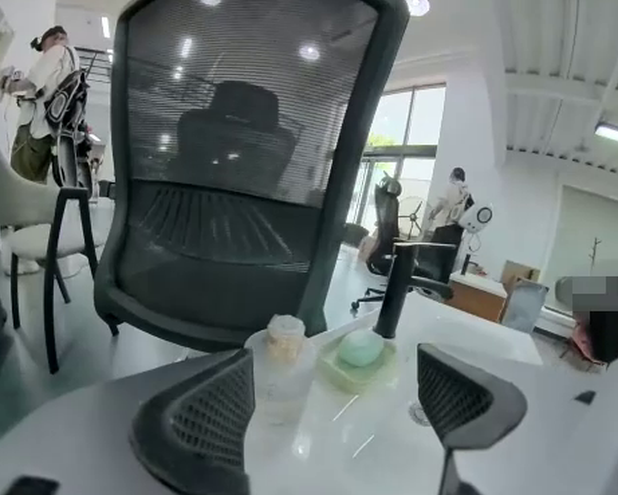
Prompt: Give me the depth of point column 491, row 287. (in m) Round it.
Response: 1.06

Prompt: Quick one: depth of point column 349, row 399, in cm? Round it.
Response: 20

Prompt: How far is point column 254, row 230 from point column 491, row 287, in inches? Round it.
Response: 61

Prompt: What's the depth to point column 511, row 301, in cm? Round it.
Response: 155

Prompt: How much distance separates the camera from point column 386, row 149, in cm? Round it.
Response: 423

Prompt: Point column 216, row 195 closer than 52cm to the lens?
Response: yes

